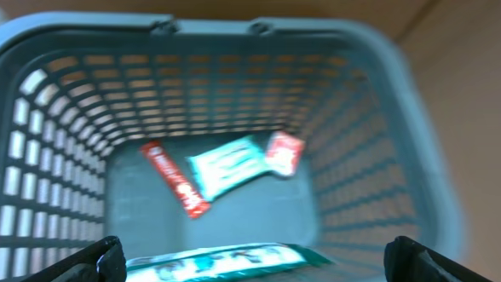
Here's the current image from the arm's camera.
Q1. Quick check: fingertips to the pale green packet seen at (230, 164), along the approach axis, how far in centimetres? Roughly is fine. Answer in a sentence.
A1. Along the tool axis, the pale green packet seen at (230, 164) sits beyond the tool tip by 35 centimeters.

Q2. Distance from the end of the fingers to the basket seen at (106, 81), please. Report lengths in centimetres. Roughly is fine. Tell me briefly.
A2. The basket lies roughly 32 centimeters from the fingertips.

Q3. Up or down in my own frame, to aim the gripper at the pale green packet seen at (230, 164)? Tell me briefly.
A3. Move down.

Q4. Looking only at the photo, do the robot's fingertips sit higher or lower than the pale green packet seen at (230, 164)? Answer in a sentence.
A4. The robot's fingertips are lower in the photo.

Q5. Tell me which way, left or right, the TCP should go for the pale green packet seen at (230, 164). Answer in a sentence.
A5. Measured against the claw, the pale green packet seen at (230, 164) lies left.

